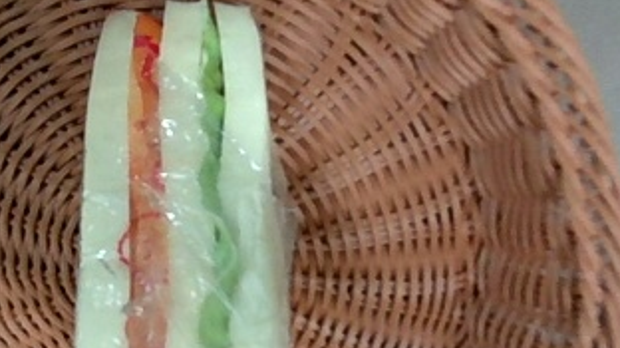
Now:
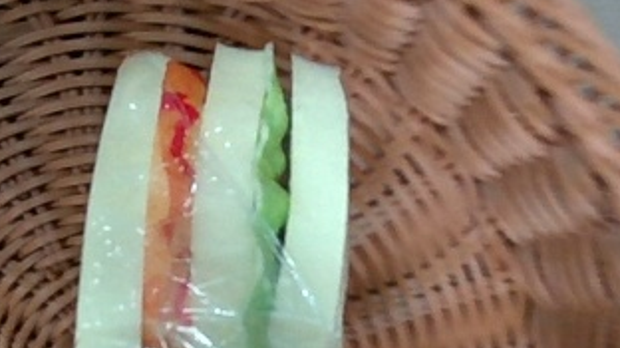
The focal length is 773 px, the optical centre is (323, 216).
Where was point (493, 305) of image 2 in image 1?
[437, 153]
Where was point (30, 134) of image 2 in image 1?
[53, 66]
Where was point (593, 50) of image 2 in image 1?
out of view
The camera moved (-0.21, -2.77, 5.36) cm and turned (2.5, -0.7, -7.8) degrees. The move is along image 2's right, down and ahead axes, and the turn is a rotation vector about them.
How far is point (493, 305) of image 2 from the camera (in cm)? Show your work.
Same point in image 1: (437, 153)
Lens distortion: small
Corrected for the turn = (437, 153) rotated by (-2.5, 0.7, 7.8) degrees = (452, 203)
Parallax in y = 203 - 305 = -102 px
Pixels from centre = 203 - 216 = -13 px
Depth = (focal length · move down - pixels from centre · move ahead) / parallax = (773 · (-2.77) - (-13) · 5.36) / (-102) = (-2141.21 - (-69.68)) / (-102) = -2071.53 / (-102) = 20.3 cm
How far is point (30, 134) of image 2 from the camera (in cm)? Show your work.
Same point in image 1: (53, 66)
Lens distortion: small
Corrected for the turn = (53, 66) rotated by (-2.5, 0.7, 7.8) degrees = (86, 67)
Parallax in y = 67 - 134 = -67 px
Pixels from centre = 67 - 216 = -149 px
Depth = (focal length · move down - pixels from centre · move ahead) / parallax = (773 · (-2.77) - (-149) · 5.36) / (-67) = (-2141.21 - (-798.64)) / (-67) = -1342.57 / (-67) = 20.0 cm
